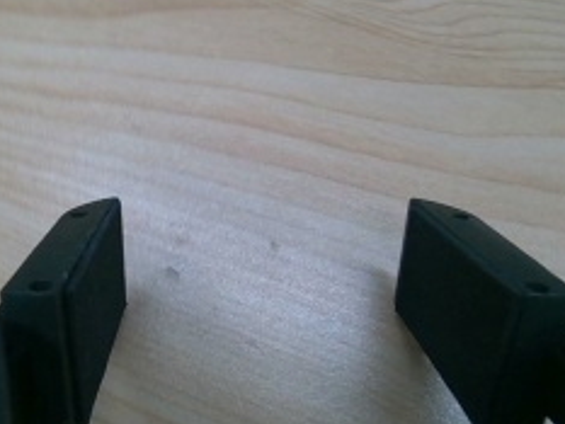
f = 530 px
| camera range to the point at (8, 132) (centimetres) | 13 |
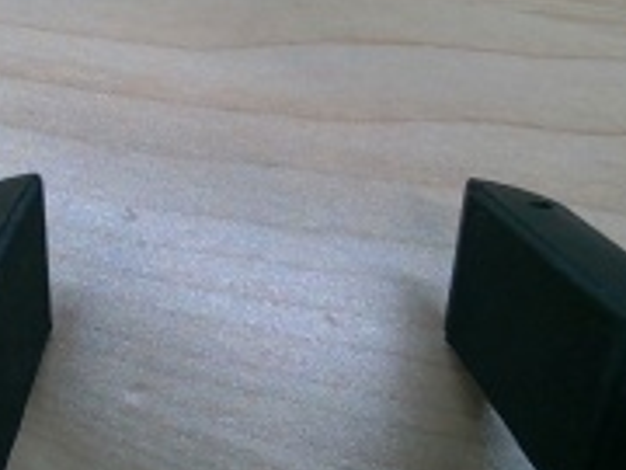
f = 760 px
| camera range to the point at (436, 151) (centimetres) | 13 |
